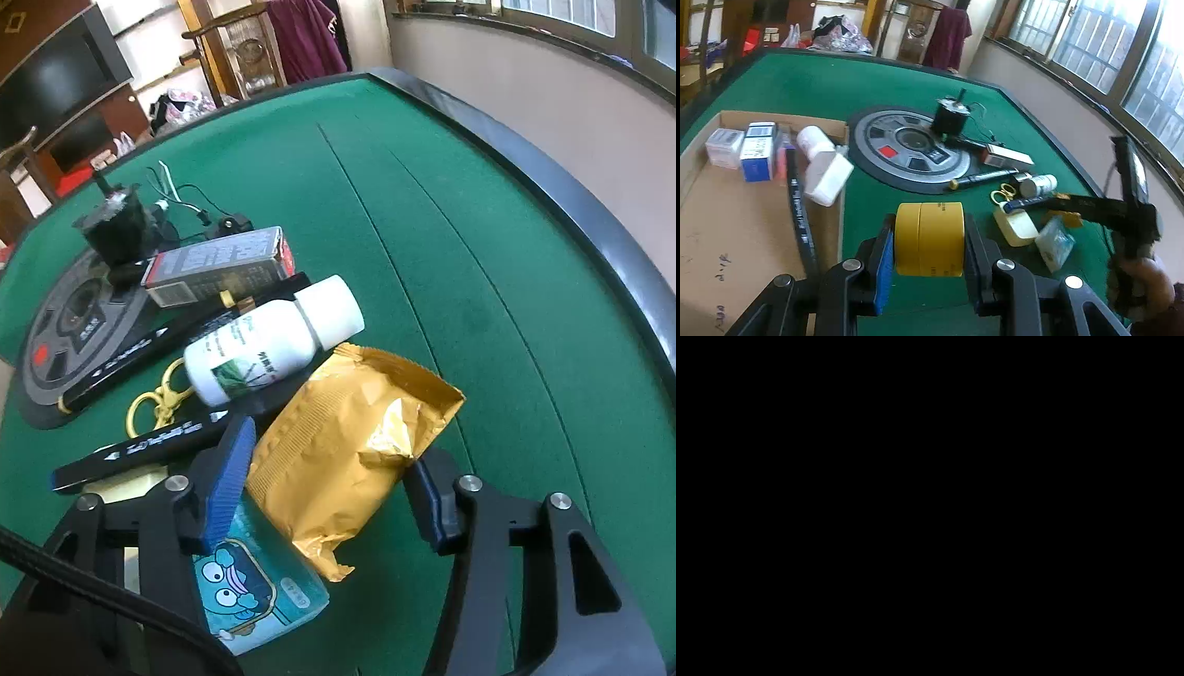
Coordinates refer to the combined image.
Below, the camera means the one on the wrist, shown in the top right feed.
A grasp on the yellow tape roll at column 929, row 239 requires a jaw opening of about 0.03 meters.
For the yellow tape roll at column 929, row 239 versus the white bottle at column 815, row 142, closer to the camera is the yellow tape roll.
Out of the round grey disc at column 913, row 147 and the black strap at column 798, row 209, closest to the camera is the black strap.
